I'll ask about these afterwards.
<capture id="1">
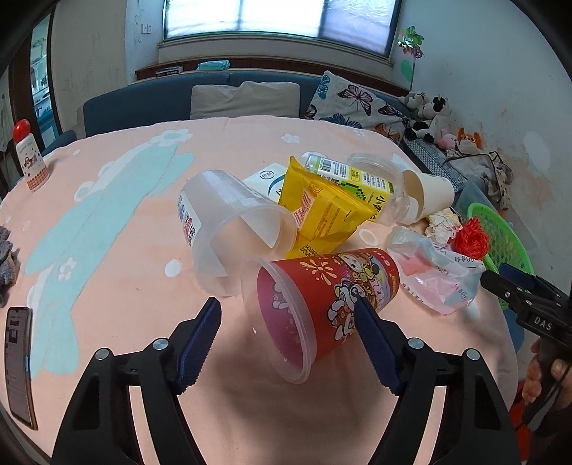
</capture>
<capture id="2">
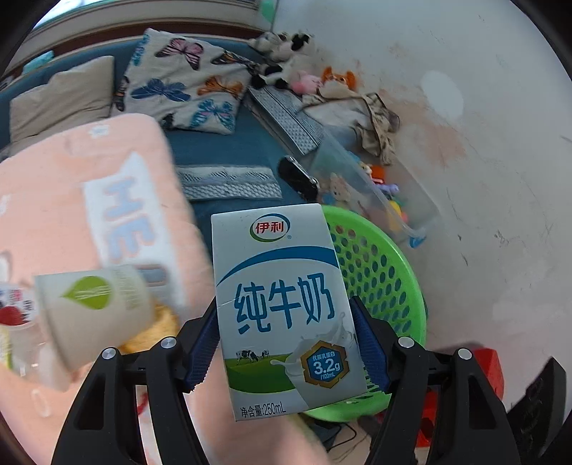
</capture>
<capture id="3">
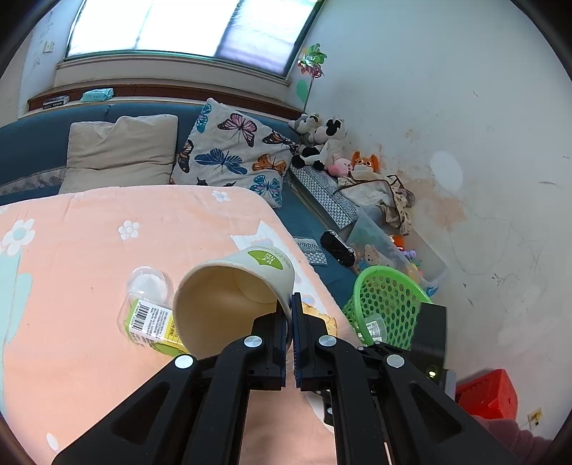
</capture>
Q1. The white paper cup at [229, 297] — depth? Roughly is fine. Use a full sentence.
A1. The camera's distance to the white paper cup at [229, 297] comes out to 154 millimetres.

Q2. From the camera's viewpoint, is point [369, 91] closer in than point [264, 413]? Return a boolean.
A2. false

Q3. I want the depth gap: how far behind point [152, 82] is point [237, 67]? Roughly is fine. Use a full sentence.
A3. How much farther point [237, 67] is than point [152, 82] from the camera: 435 millimetres.

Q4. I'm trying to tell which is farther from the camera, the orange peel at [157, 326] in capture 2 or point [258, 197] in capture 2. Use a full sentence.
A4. Ranking the orange peel at [157, 326] in capture 2 and point [258, 197] in capture 2 by depth, the farther comes out as point [258, 197] in capture 2.

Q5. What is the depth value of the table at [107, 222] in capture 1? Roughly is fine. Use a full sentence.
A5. The range from the camera to the table at [107, 222] in capture 1 is 229 millimetres.

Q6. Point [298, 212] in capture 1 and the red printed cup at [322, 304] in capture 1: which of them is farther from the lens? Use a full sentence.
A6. Of point [298, 212] in capture 1 and the red printed cup at [322, 304] in capture 1, the one farther from the camera is point [298, 212] in capture 1.

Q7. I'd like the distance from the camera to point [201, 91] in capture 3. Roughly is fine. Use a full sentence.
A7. From where the picture was taken, point [201, 91] in capture 3 is about 1032 millimetres away.

